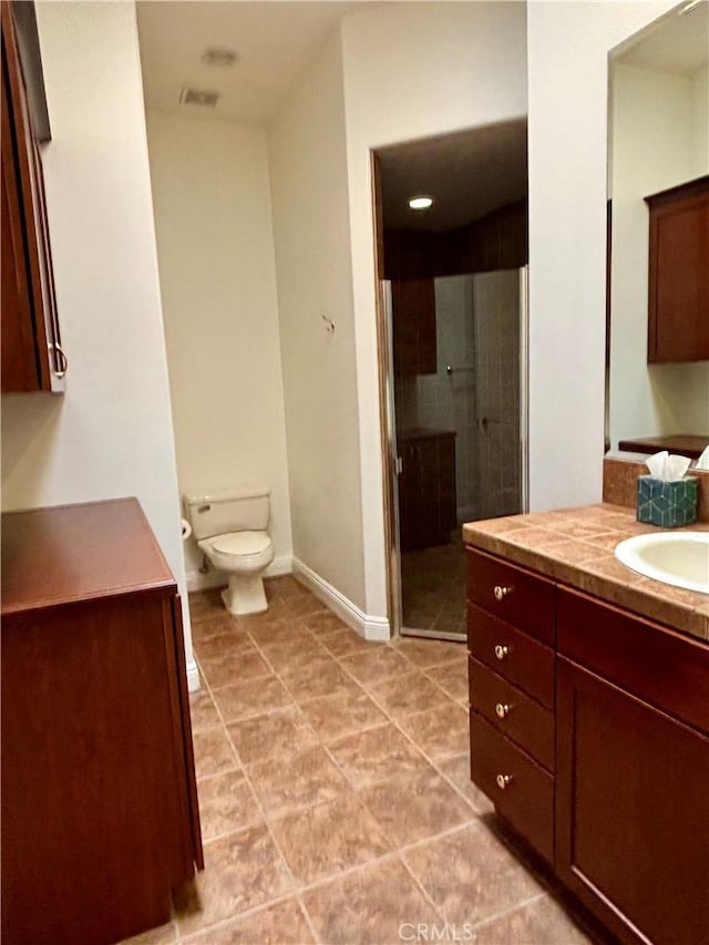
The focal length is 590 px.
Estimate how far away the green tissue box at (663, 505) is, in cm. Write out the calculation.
Edges: (636, 501), (698, 501)
Real size ≈ 16.4 cm
Apparent size = 698 − 636 = 62 px
Depth = focal length × real size / apparent size = 590 × 16.4 / 62 = 156.1 cm
